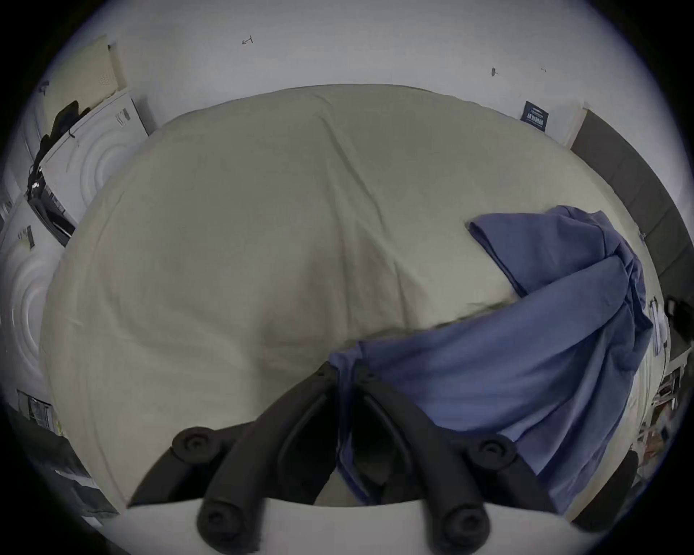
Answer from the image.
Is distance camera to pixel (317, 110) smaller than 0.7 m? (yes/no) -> yes
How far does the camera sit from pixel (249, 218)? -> Maybe 15.7 cm.
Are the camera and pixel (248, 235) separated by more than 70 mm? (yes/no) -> yes
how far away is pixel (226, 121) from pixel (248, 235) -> It's about 42.8 cm.
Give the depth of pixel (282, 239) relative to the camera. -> It's about 14.4 cm away.
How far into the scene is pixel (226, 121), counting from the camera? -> 32.8 cm.
